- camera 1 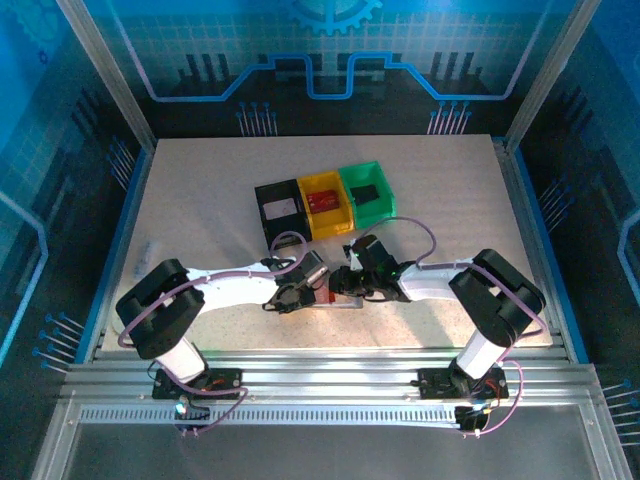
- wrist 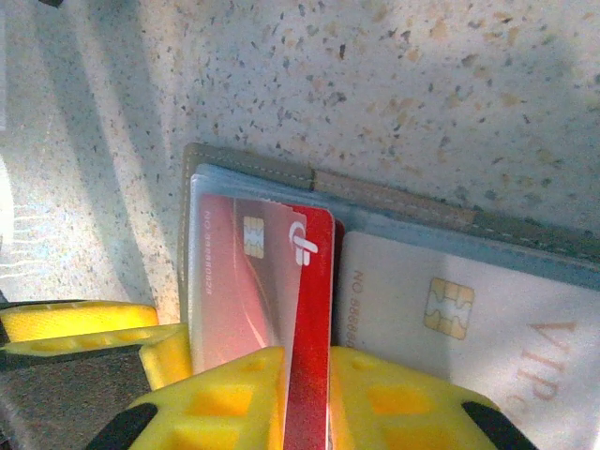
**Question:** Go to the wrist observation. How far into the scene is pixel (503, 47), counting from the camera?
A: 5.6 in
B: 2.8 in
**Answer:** B

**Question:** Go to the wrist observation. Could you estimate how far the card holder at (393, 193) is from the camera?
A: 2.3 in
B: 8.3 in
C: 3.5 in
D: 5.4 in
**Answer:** C

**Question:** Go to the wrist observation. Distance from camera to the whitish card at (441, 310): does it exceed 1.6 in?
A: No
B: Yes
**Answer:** B

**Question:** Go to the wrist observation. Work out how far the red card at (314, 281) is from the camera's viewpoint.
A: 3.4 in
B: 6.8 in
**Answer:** A

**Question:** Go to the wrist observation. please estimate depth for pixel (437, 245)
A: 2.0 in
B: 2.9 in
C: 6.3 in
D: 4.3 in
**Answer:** B

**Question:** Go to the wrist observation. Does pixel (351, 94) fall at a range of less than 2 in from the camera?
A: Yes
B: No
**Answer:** B

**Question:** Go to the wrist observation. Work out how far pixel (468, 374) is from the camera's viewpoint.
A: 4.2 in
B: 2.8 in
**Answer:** B

